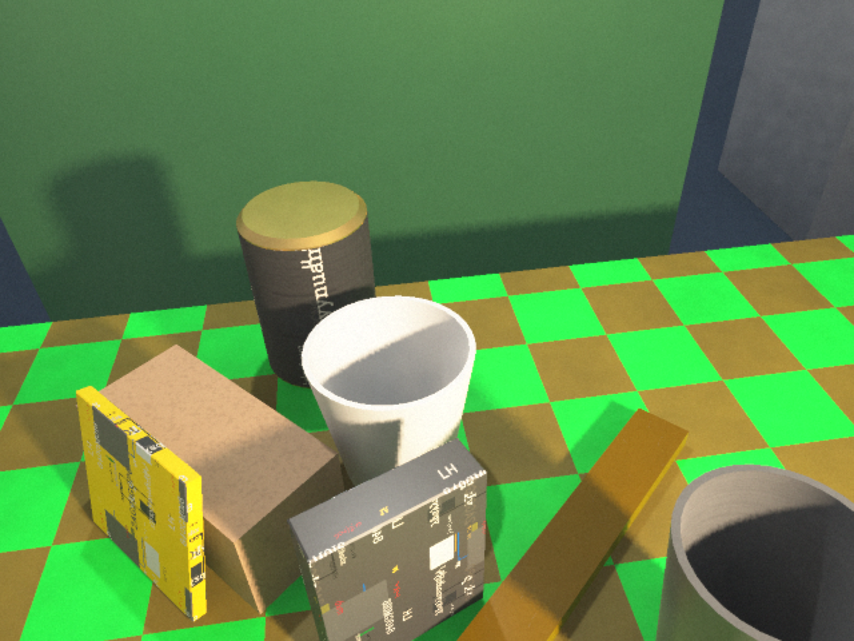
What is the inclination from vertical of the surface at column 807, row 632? About 6°.
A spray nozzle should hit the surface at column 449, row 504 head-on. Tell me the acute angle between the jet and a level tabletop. About 0°.
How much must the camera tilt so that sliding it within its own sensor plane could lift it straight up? About 38°.
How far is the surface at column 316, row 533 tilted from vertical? About 90°.
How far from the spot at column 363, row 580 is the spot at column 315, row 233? About 18.3 centimetres.
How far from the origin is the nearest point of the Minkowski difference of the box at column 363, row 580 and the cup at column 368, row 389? About 3.0 centimetres.
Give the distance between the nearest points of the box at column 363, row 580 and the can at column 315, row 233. About 14.0 centimetres.
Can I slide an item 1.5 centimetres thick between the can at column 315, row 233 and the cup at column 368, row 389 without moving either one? Yes.
